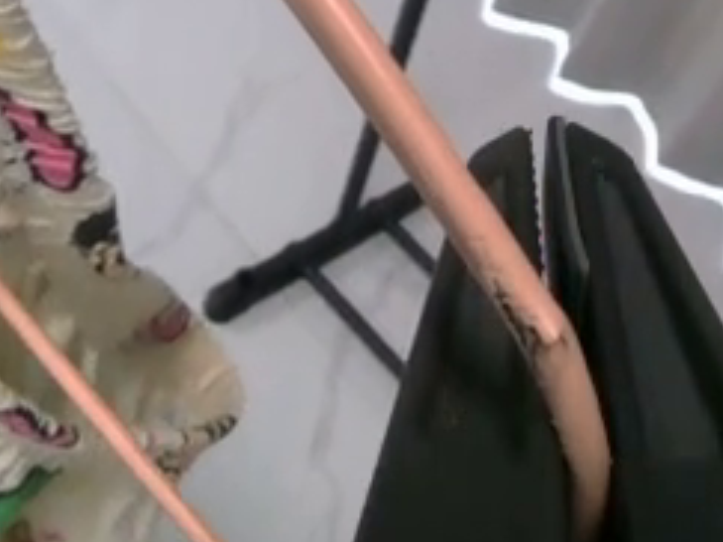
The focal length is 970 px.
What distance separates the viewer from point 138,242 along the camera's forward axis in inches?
49.21

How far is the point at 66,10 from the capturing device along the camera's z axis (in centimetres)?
144.6

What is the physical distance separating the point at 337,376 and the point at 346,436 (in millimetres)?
78

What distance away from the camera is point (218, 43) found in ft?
4.838

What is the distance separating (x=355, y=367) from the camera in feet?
3.975

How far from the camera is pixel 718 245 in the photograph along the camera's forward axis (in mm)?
1470

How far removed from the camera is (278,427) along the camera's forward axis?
114.6 cm

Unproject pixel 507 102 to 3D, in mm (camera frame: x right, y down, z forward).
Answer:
(238, -277, 1544)

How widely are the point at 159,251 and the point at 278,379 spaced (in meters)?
0.230

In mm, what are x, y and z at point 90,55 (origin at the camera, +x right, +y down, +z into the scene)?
(-391, -315, 1408)

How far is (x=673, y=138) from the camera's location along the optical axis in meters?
1.512

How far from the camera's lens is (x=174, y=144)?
1349mm

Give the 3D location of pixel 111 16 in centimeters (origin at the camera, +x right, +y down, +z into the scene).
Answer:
(-37.6, -38.6, 145.7)

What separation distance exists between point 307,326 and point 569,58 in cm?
70.2

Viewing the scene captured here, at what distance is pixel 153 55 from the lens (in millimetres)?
1434

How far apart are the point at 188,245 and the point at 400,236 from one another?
0.932 ft
